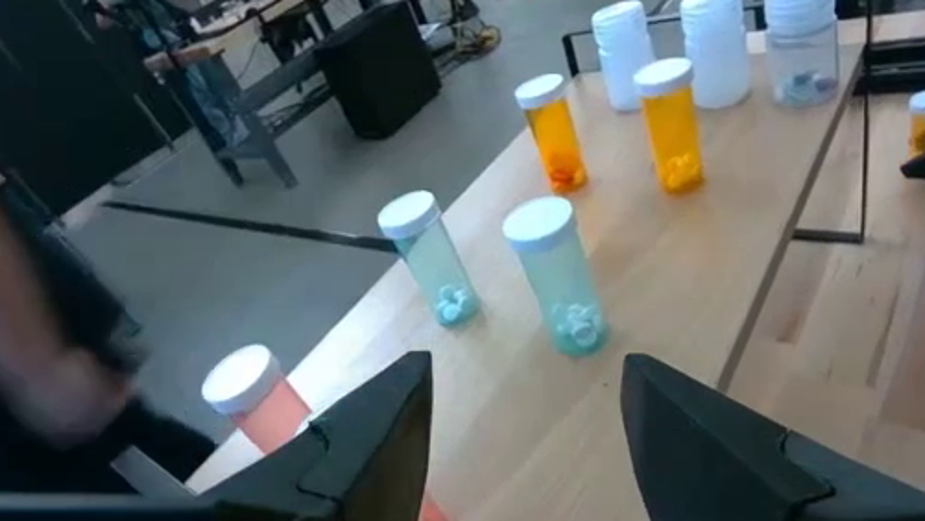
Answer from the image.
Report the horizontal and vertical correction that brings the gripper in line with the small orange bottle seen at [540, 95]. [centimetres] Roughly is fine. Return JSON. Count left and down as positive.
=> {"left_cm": -2, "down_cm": -4}
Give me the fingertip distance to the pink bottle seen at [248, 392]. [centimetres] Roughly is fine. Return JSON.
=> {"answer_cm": 13}
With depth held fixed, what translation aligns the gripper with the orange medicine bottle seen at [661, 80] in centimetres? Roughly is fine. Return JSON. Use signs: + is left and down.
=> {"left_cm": -7, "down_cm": -5}
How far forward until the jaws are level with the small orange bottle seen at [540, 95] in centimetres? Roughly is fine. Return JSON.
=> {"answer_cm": 22}
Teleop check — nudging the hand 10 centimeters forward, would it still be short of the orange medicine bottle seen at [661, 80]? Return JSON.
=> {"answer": true}
